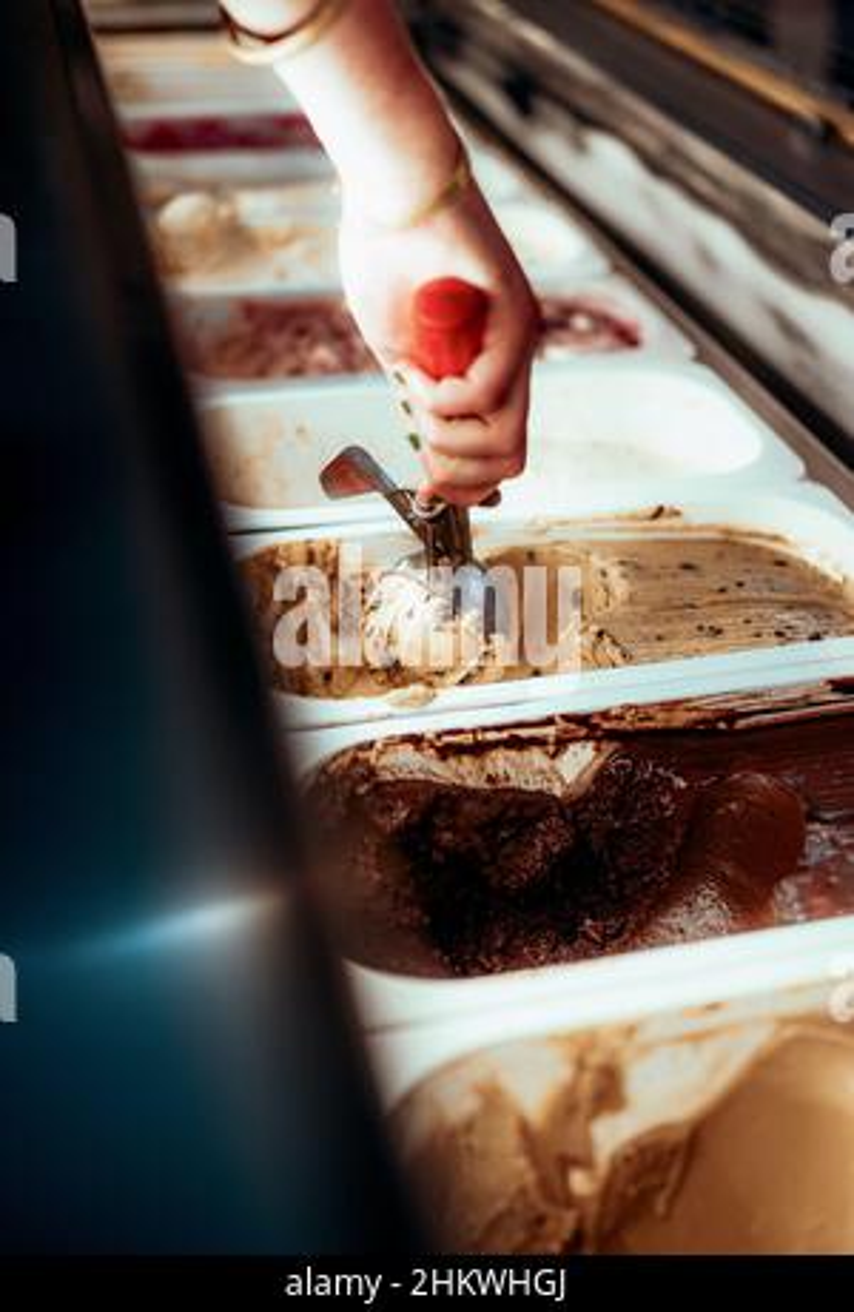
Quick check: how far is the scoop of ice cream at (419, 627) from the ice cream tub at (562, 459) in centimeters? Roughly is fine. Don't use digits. twenty-eight centimetres
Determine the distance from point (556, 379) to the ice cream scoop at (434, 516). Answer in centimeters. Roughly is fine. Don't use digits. forty centimetres
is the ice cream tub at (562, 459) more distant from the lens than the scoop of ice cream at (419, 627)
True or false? true
